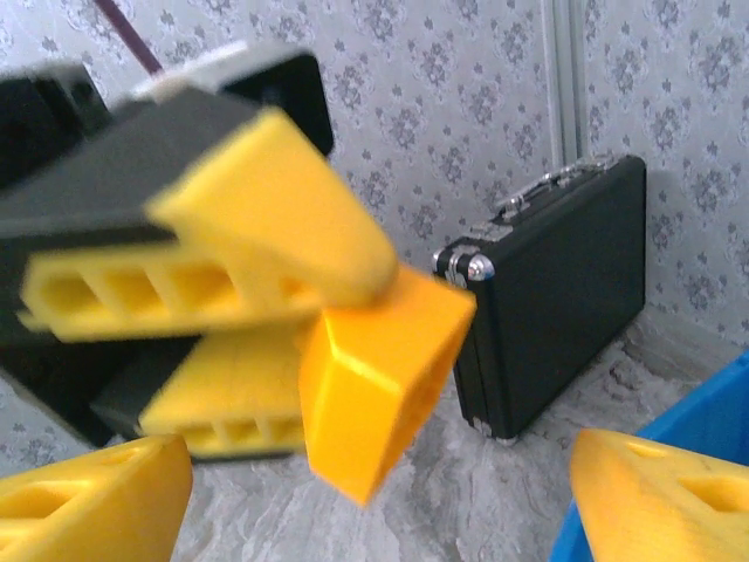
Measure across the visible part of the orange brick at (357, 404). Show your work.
True size ~ 4.1 cm
Endpoints: (325, 479), (416, 270)
Apparent size = sqrt((416 - 325)**2 + (479 - 270)**2) = 228 px
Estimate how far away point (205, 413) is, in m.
0.10
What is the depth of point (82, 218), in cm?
6.7
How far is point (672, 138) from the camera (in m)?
0.52
